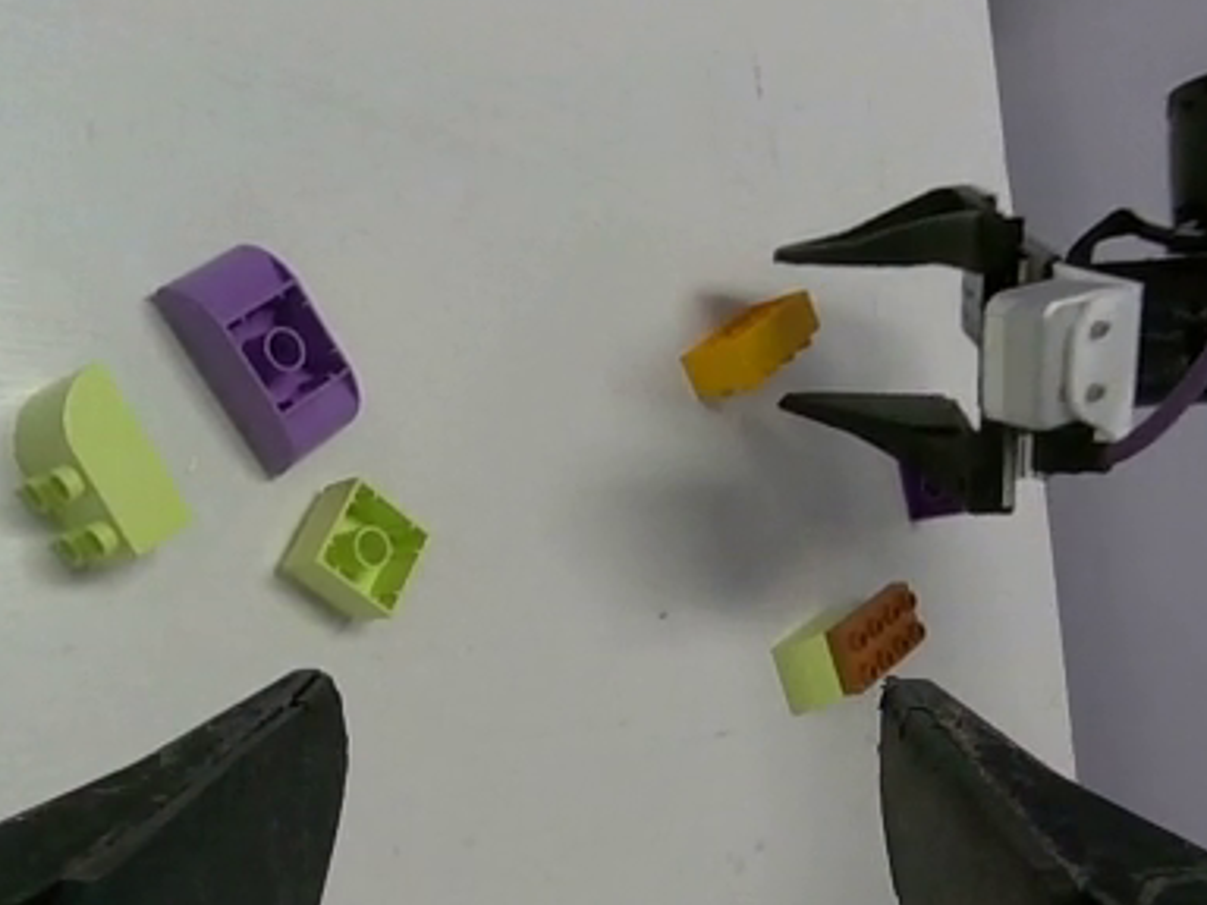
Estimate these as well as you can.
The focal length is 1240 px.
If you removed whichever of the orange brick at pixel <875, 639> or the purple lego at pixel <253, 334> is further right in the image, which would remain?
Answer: the purple lego
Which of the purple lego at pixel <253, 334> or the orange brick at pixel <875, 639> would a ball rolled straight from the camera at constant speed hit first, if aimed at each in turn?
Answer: the purple lego
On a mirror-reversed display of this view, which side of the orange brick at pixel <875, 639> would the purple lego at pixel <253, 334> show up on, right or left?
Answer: right
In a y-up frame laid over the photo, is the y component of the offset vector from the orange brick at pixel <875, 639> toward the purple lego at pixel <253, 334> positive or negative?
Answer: positive
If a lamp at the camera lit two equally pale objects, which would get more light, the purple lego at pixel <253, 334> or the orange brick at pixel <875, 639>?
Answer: the purple lego
